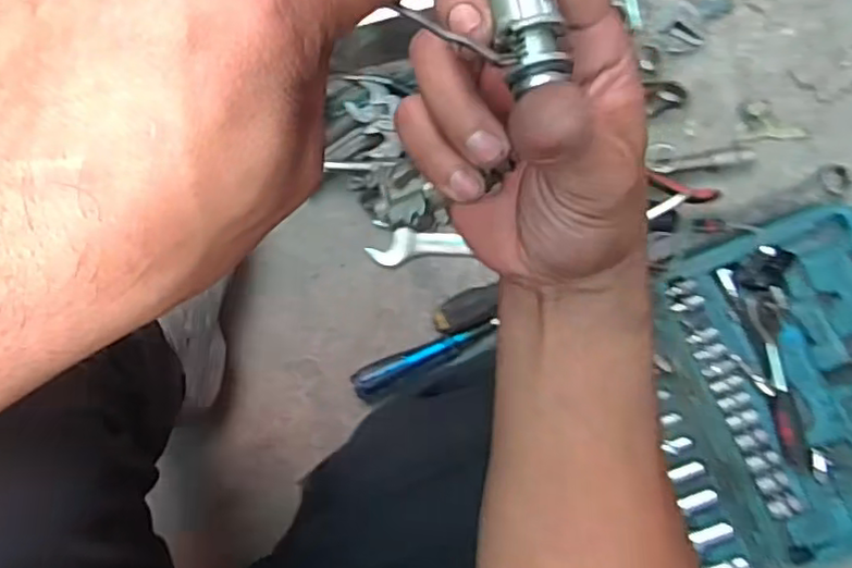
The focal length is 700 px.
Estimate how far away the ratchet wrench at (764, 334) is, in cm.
59.2
